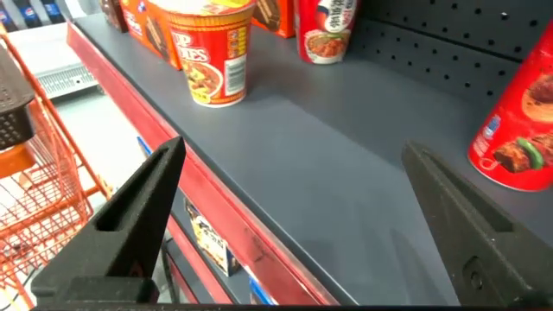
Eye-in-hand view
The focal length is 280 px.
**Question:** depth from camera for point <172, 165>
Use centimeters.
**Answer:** 10.7

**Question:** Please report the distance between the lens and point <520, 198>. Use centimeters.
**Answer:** 24.0

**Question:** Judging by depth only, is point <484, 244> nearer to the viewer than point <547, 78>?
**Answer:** Yes.

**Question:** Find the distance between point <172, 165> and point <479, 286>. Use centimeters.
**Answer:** 10.6

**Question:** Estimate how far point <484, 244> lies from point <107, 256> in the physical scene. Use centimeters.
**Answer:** 9.8

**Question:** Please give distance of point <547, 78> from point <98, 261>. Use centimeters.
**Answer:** 27.3

